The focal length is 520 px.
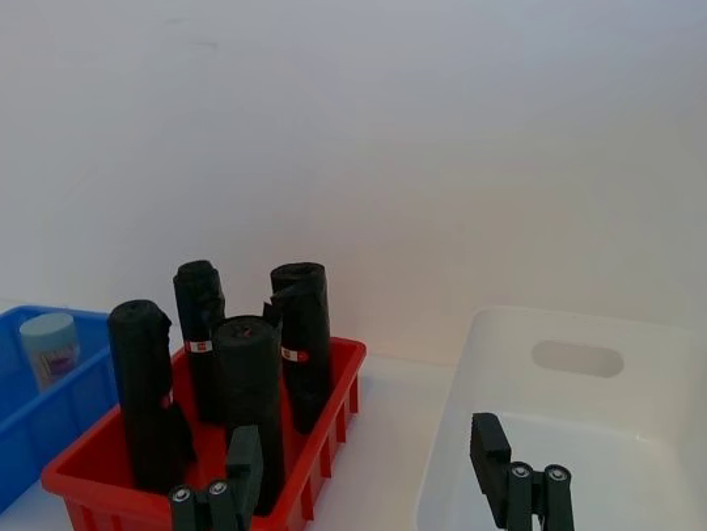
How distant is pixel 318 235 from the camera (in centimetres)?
59.0

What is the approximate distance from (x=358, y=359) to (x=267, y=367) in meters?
0.161

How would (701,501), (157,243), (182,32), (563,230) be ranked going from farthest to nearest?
(157,243) > (182,32) > (563,230) > (701,501)

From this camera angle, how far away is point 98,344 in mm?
574

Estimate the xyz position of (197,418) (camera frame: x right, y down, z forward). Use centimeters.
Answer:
(-15.2, 15.0, 49.9)

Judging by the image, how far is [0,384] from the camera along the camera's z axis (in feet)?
1.853

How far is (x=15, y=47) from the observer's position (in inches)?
24.27

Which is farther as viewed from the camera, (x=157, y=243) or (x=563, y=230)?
(x=157, y=243)

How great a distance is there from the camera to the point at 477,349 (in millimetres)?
467

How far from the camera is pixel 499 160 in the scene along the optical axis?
50.2cm

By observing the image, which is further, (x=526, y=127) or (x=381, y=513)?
(x=526, y=127)

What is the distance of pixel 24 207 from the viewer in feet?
2.304

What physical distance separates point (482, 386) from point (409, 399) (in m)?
0.086

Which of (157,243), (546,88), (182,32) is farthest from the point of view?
(157,243)

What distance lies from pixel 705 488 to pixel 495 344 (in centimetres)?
18.8

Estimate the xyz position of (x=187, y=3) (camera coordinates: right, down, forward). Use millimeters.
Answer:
(-173, -273, 539)

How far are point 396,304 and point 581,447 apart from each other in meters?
0.239

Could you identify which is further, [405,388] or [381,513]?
[405,388]

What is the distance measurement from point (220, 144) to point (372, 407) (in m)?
0.334

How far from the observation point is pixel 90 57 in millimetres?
593

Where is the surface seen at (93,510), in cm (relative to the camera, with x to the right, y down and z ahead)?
(-17.8, 16.8, 34.7)

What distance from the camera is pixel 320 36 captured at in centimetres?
51.1

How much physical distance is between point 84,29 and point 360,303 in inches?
17.41
